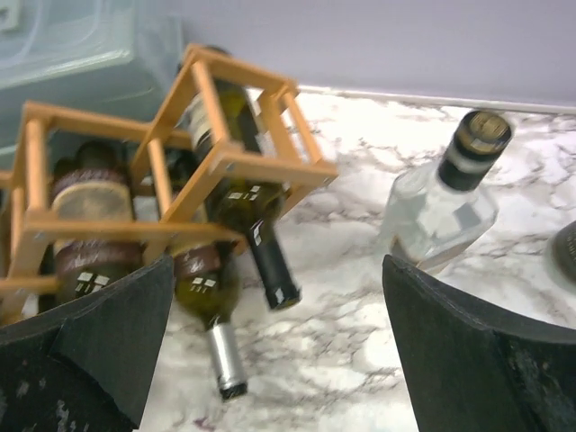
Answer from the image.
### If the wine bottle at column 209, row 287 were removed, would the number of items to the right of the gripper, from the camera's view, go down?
no

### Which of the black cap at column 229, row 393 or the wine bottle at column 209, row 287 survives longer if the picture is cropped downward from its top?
the black cap

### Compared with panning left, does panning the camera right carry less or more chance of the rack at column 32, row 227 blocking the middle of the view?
less

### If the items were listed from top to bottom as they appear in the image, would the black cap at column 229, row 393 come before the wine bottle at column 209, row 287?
no

